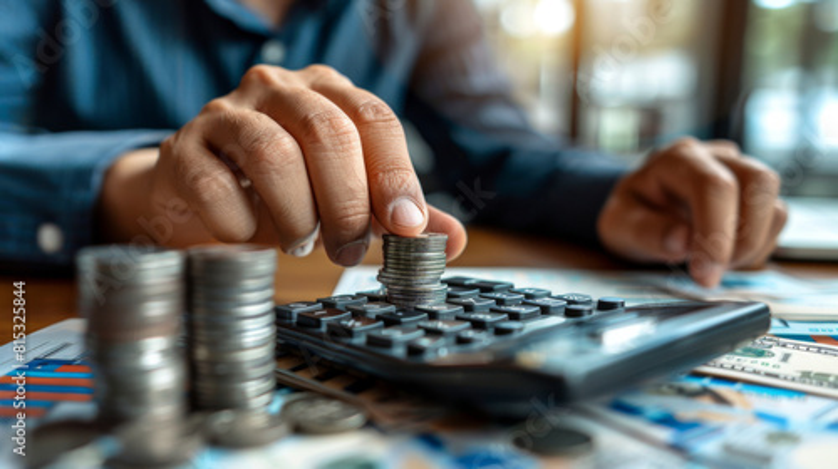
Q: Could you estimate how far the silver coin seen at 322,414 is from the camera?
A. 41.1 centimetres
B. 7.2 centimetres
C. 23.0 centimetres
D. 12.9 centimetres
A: C. 23.0 centimetres
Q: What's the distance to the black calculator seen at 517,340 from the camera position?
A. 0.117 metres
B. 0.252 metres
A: B. 0.252 metres
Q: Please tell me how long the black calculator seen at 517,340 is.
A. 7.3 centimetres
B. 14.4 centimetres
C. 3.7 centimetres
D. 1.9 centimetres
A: B. 14.4 centimetres
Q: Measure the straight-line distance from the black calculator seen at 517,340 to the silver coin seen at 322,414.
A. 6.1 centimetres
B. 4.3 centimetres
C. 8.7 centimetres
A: A. 6.1 centimetres
